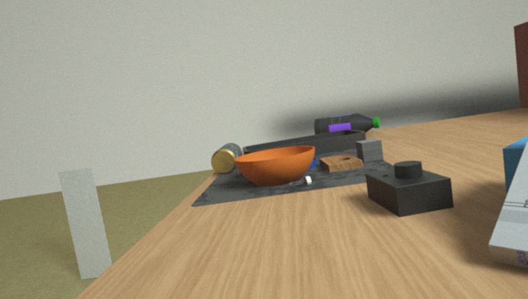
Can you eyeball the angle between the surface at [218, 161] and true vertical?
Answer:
0 deg.
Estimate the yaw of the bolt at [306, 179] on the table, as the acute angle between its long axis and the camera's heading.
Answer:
77 deg.
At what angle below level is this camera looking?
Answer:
6 deg.
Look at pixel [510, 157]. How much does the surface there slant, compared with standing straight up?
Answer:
0 deg.
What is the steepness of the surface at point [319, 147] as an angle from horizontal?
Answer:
90 deg.
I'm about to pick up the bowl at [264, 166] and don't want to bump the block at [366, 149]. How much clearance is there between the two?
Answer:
9.4 centimetres.
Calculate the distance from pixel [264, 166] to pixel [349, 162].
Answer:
15.7 centimetres.
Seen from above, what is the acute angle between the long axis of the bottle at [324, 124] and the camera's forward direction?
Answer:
64 deg.
